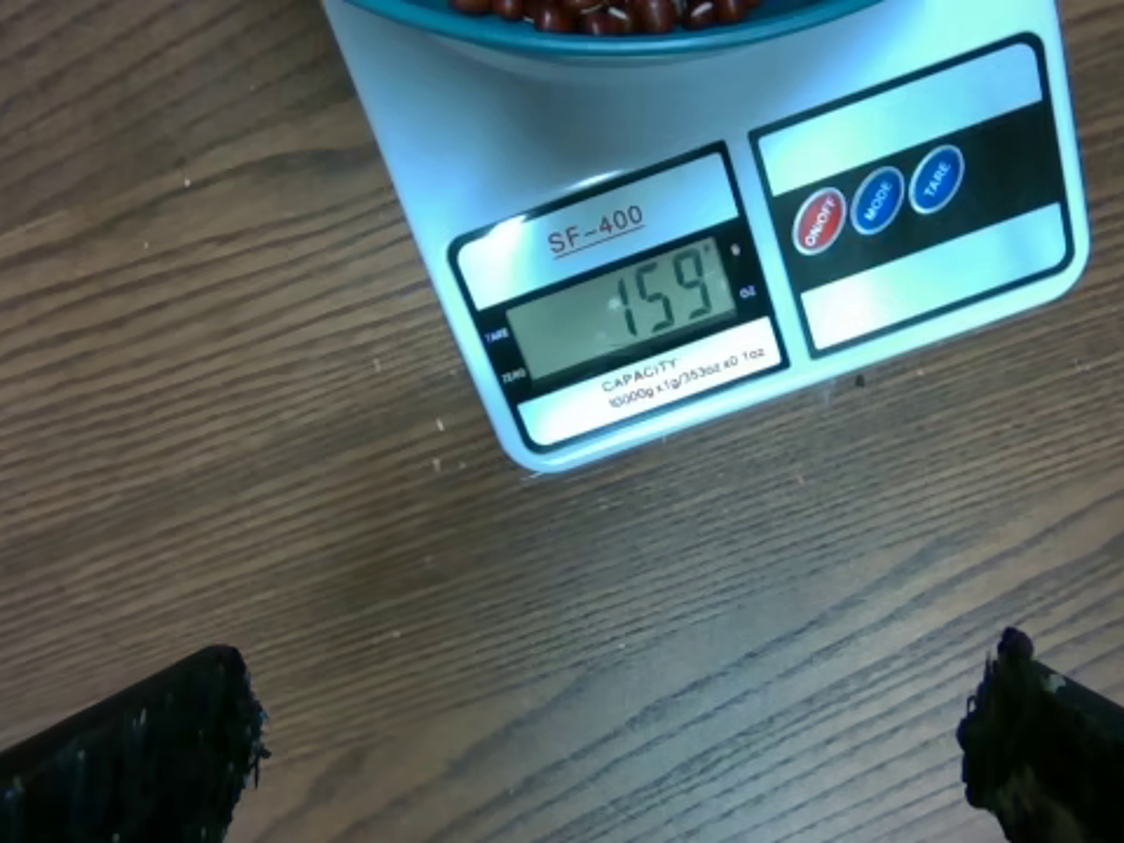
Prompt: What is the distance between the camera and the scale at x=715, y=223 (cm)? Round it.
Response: 18 cm.

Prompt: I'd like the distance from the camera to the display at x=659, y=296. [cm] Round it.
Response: 18 cm.

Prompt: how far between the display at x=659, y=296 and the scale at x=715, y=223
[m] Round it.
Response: 0.02 m.

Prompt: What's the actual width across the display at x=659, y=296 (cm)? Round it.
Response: 2 cm.

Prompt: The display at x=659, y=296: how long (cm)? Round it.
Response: 5 cm.

